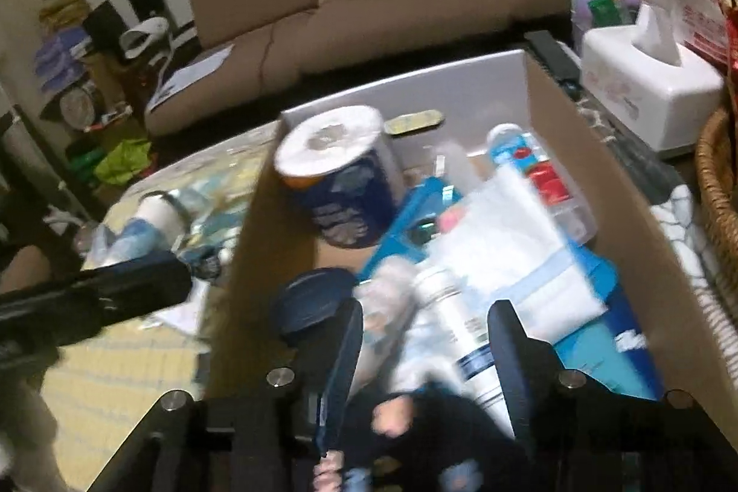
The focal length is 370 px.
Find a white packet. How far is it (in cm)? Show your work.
Location: (504, 248)
Edges: (467, 304), (561, 231)
Size in the image = sqrt((561 - 467)^2 + (304 - 231)^2) = 119 px
Real size ≈ 6.2 cm
Depth = focal length * real size / size in the image = 370 * 6.2 / 119 = 19.3 cm
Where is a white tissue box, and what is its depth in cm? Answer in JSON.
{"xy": [665, 104], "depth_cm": 28.6}
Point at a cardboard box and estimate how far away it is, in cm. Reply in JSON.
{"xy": [481, 93], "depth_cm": 35.6}
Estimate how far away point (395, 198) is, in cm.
33.4
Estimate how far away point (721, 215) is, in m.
0.201
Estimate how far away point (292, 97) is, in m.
1.009
